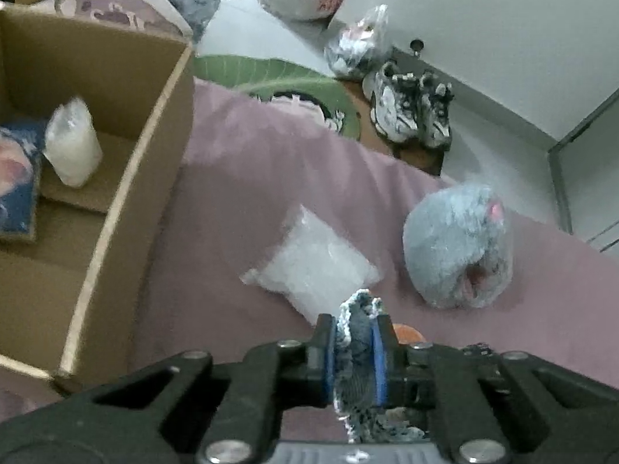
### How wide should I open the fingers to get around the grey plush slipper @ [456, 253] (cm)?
about 7.9 cm

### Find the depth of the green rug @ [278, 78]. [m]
about 1.029 m

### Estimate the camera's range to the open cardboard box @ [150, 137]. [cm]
about 17.5 cm

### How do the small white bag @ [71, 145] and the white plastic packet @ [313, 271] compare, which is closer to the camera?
the small white bag

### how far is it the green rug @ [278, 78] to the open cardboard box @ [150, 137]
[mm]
about 918 mm

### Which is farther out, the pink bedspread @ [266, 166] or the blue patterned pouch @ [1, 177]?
the pink bedspread

